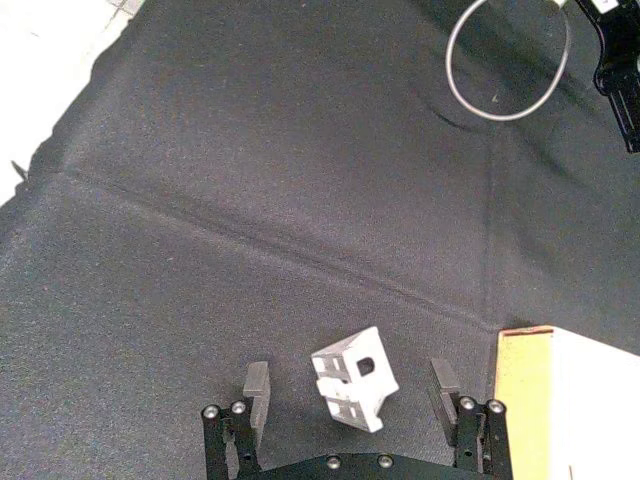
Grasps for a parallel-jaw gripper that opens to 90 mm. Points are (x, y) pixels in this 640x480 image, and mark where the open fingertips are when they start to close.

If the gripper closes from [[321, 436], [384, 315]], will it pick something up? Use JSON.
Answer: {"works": true}

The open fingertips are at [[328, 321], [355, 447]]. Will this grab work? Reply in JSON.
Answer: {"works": true}

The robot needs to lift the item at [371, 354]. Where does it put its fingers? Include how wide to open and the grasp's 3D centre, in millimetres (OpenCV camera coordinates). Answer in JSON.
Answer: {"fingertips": [[350, 448], [360, 306]], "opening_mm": 72, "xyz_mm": [19, 71, 209]}

